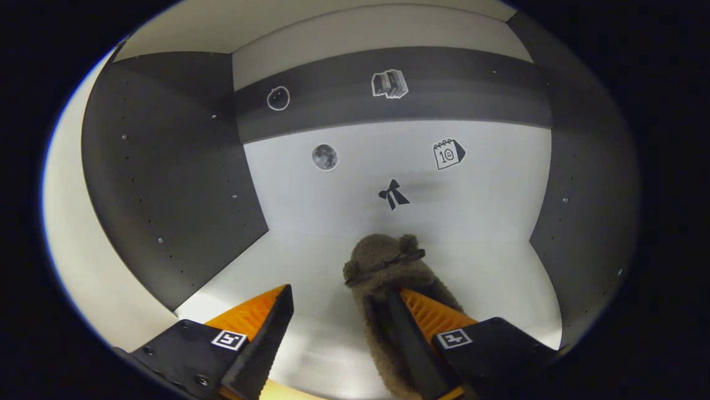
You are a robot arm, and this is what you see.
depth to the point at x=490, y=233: 26.3 centimeters.
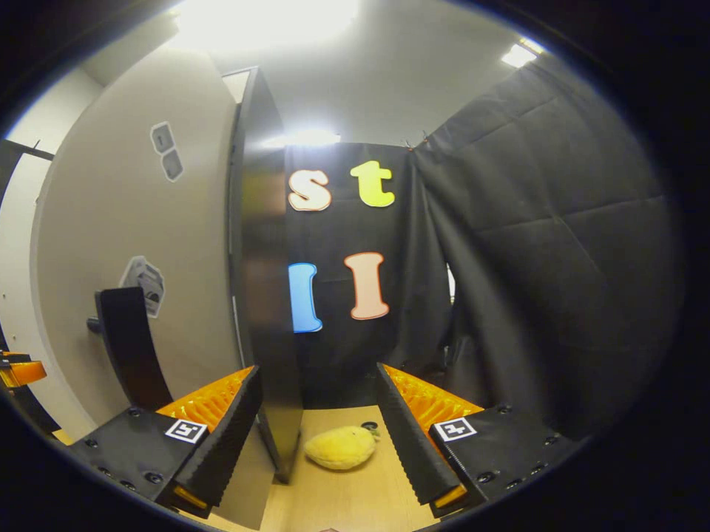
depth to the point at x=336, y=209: 97.2 centimeters.
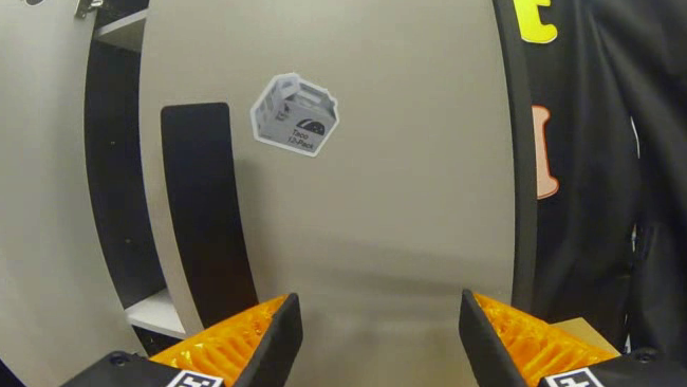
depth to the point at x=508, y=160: 17.7 centimeters.
